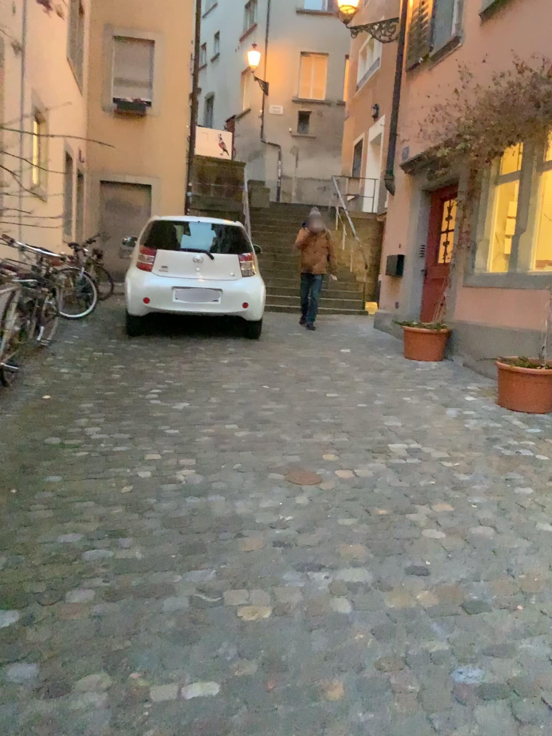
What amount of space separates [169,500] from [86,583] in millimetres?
742

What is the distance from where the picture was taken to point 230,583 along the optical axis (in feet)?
7.32

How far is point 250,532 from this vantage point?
2637 millimetres

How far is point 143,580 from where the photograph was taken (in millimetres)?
2230

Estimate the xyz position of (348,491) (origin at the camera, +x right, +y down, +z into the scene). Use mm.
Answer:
(371, 670, 3107)

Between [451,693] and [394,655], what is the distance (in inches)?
8.0

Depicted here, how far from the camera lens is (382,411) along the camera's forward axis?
4.58m

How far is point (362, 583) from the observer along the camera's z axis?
7.45 ft

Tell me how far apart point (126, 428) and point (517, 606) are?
8.38 feet

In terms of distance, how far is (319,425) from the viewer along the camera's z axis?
4.18 metres

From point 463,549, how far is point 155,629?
1322 mm

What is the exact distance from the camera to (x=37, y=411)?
4133 mm

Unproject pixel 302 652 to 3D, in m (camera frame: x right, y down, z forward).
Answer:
(0.08, 0.90, 1.88)

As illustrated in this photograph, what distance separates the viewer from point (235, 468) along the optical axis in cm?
335

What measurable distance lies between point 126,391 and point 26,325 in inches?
36.0

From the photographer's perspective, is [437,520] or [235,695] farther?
[437,520]

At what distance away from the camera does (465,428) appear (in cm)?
427

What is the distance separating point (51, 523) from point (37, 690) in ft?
3.32

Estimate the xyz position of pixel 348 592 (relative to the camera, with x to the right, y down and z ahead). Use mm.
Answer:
(264, 840, 2209)
